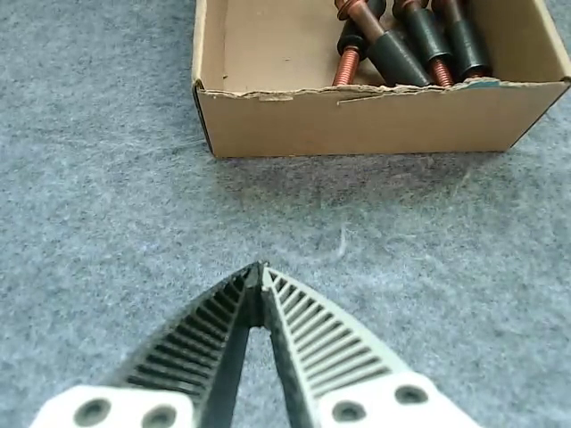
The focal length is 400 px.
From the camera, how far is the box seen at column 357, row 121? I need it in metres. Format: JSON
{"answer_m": 0.171}
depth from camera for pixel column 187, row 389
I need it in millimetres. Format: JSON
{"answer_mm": 81}
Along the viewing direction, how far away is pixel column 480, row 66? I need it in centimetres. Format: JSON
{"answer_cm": 20.2}
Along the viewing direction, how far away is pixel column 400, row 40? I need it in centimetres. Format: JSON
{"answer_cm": 20.5}
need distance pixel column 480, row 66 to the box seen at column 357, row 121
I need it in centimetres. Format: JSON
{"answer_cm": 8.1}
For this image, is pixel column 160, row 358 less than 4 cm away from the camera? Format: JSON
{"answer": false}
